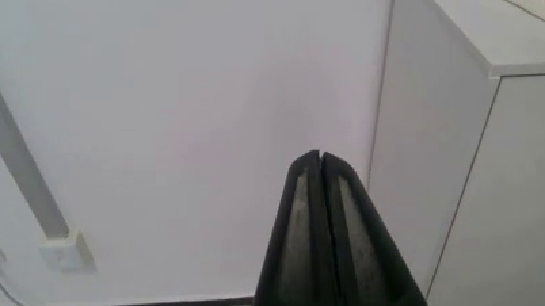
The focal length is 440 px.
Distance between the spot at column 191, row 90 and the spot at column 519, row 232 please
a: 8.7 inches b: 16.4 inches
b: 16.4 inches
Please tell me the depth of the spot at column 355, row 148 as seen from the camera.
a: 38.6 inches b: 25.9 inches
b: 25.9 inches
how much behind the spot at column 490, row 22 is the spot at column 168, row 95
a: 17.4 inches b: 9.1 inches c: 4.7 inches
b: 9.1 inches
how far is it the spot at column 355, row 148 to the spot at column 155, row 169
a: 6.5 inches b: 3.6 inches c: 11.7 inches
c: 11.7 inches
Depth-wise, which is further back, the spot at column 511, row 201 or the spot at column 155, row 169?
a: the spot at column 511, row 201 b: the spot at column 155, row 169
b: the spot at column 155, row 169
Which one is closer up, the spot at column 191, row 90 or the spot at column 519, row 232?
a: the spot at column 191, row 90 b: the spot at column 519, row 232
b: the spot at column 519, row 232
